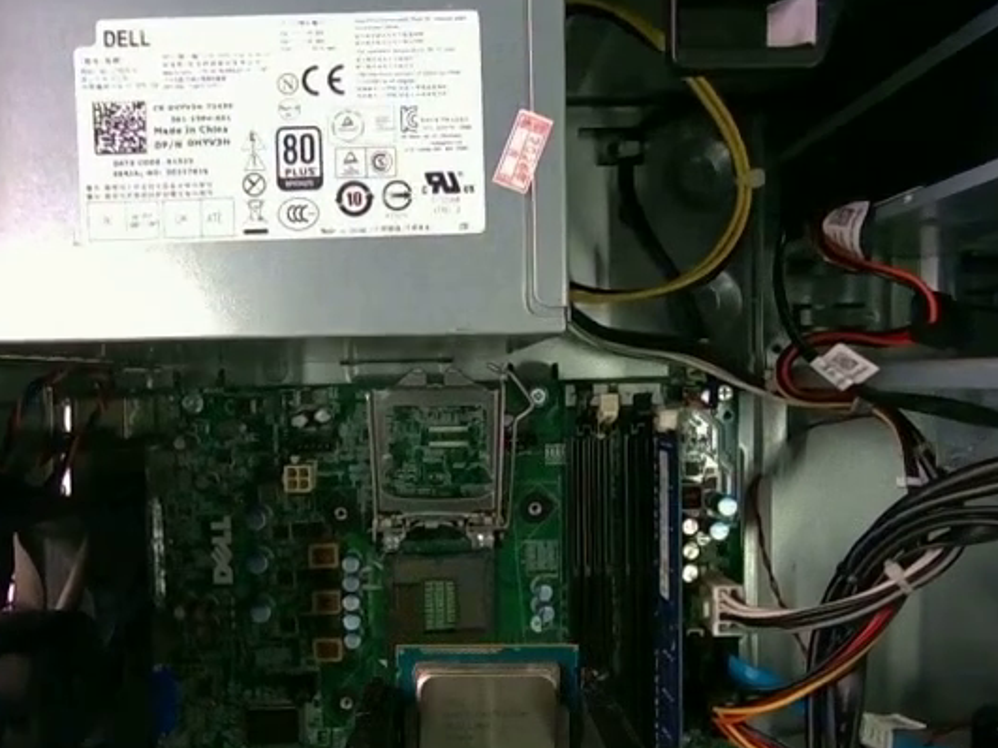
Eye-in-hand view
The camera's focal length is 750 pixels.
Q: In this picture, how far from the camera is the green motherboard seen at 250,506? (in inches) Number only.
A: 11.3
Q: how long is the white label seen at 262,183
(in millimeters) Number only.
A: 78
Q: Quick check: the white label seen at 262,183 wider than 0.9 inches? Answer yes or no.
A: Yes.
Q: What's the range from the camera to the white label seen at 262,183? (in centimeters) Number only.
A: 14.3
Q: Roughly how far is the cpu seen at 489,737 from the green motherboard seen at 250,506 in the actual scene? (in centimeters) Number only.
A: 16.3
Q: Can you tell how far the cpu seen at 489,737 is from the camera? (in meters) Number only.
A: 0.150
